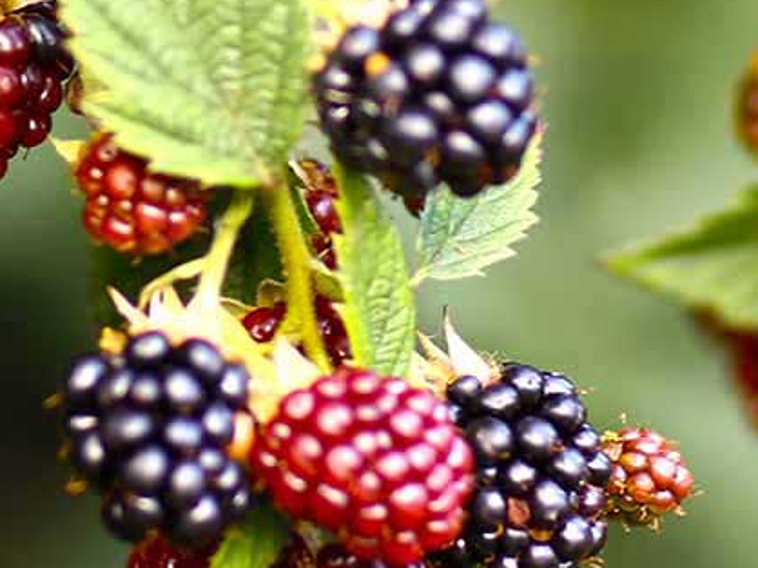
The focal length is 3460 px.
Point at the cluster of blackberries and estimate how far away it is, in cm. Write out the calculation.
Location: (350, 512)
Opposite edges: (75, 478), (675, 509)
Span in the image = sqrt((675 - 75)**2 + (509 - 478)**2) = 601 px
True span ~ 5.9 cm
Depth = focal length * true span / span in the image = 3460 * 5.9 / 601 = 34.0 cm
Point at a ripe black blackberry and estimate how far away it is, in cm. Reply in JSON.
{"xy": [528, 479], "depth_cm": 34.8}
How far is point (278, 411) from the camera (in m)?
0.335
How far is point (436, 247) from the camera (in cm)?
36.9
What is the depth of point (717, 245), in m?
0.455
